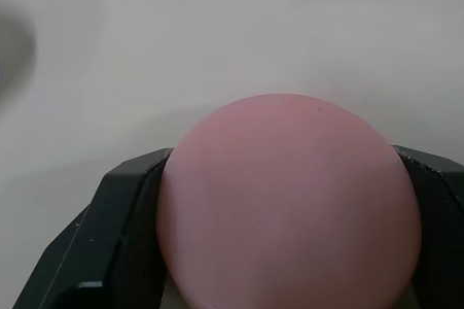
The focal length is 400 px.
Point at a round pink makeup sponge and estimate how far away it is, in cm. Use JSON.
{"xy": [288, 214], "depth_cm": 7.7}
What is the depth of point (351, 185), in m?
0.080
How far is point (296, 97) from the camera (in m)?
0.093
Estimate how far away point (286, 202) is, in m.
0.079
